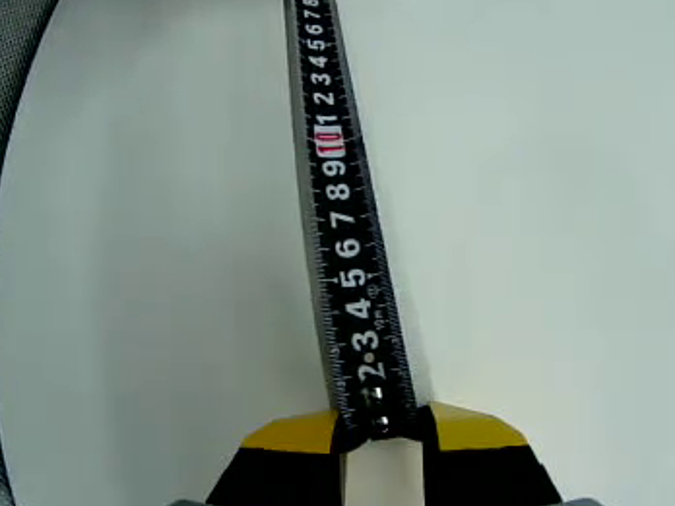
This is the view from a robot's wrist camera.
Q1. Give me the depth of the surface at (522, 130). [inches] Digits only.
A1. 5.8

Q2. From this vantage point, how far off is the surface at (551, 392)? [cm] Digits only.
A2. 12.4

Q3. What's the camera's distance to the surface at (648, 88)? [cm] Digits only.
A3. 14.6

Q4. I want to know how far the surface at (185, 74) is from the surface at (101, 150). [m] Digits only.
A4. 0.054

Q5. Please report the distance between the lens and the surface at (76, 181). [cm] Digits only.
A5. 16.7

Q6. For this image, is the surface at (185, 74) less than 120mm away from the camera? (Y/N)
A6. N

